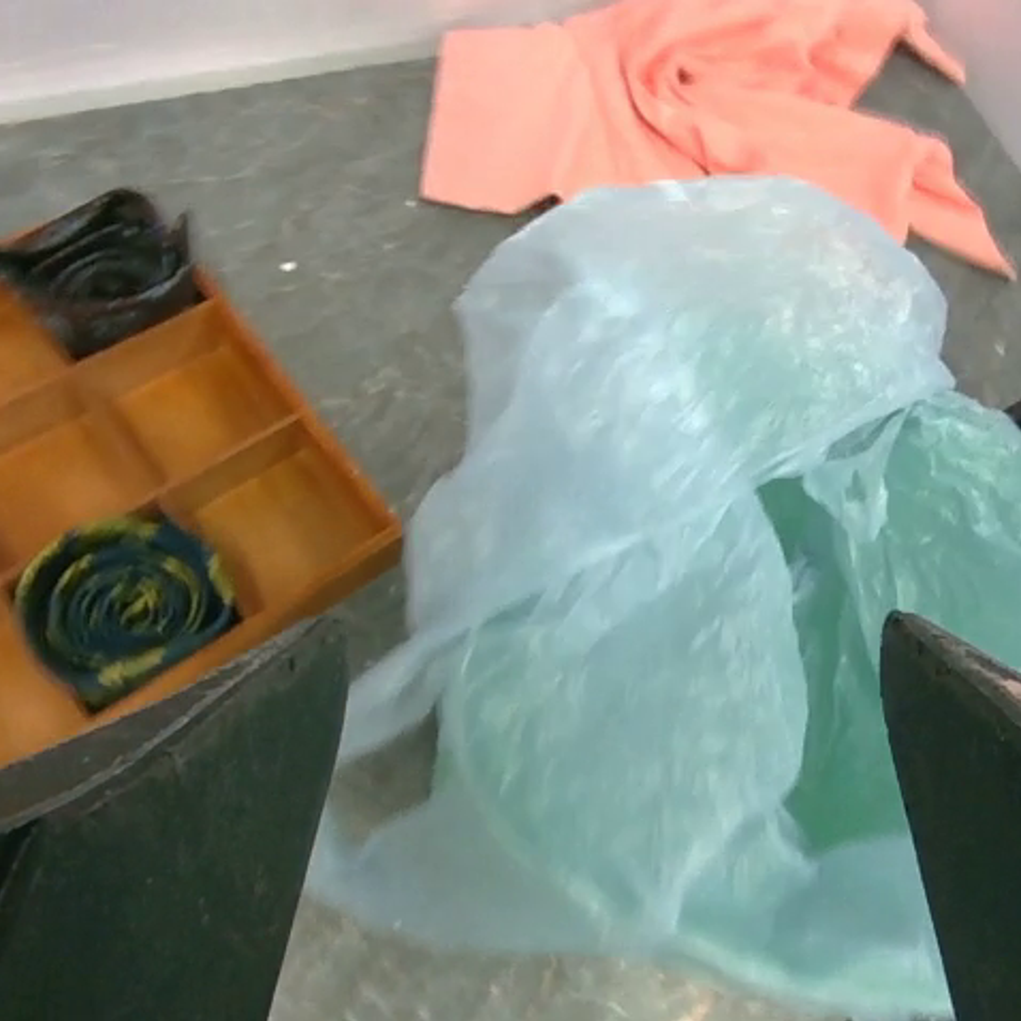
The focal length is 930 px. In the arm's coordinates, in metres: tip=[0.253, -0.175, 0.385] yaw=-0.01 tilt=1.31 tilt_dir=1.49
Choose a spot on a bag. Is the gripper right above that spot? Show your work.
Bag: at (735, 481)
Going straight down, the gripper lands at: (510, 746)
Error right in the image: about 0.062 m
Error up in the image: about 0.077 m
Image right, in the arm's axes = (cos(yaw), sin(yaw)) = (cos(-0.01), sin(-0.01)) = (1.000, -0.010)
Image up, in the arm's axes = (-sin(yaw), cos(yaw)) = (0.010, 1.000)
Move = error right * image right + error up * image up = 0.062 * (1.000, -0.010) + 0.077 * (0.010, 1.000) = (0.063, 0.076) m
New position = tip + move = (0.253, -0.175) + (0.063, 0.076) = (0.316, -0.099) m
Distance to move = sqrt(0.063^2 + 0.076^2) = 0.099 m
Lined up (within 0.02 m)? 0.099 >= 0.02, so no
